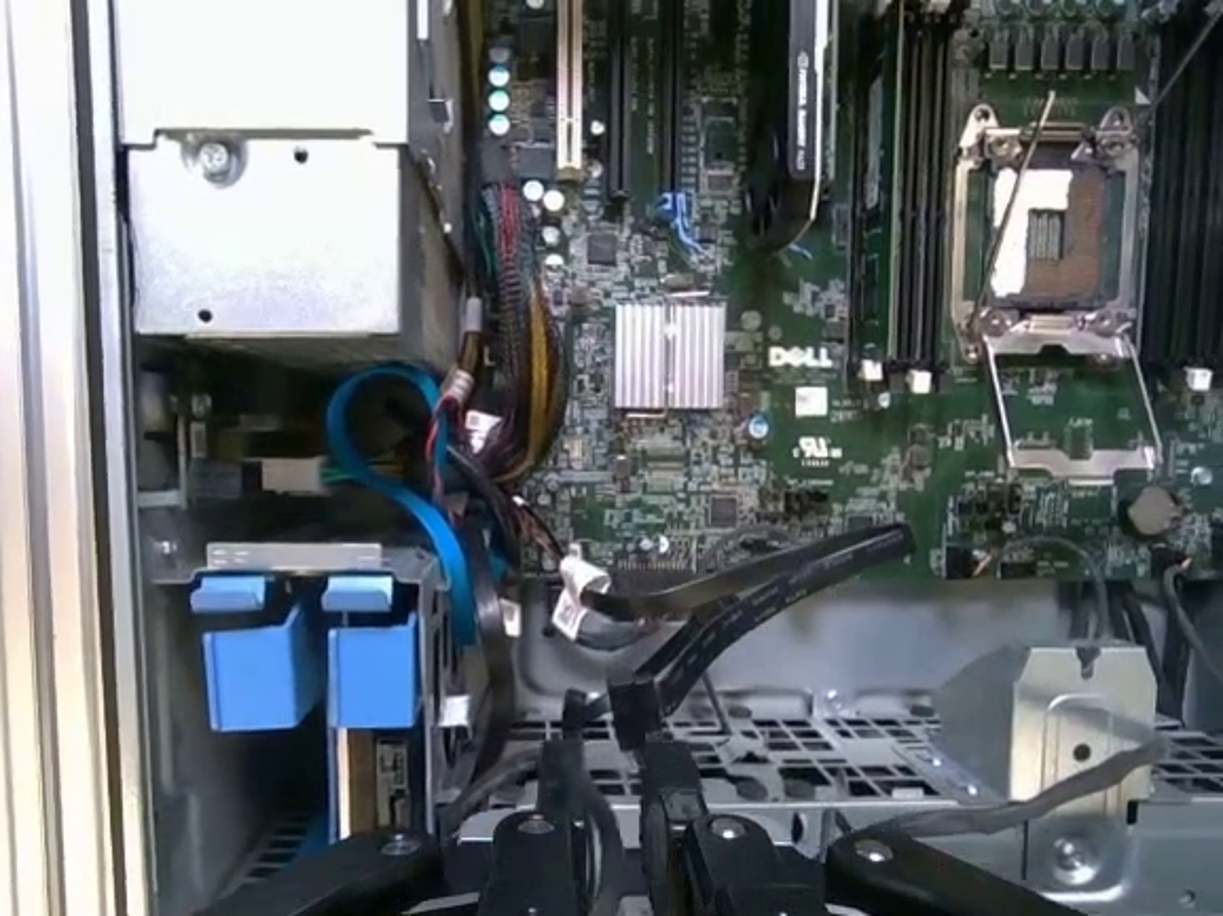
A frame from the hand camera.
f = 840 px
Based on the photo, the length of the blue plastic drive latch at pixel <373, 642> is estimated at 4 centimetres.
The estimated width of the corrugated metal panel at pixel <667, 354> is 4 centimetres.
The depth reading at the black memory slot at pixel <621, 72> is 32 centimetres.
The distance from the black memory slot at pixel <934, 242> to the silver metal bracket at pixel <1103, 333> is 8 centimetres.
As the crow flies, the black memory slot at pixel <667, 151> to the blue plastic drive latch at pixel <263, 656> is 24 centimetres.
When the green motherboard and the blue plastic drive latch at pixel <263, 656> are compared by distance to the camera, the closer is the blue plastic drive latch.
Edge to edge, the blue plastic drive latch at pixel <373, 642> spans 2 centimetres.
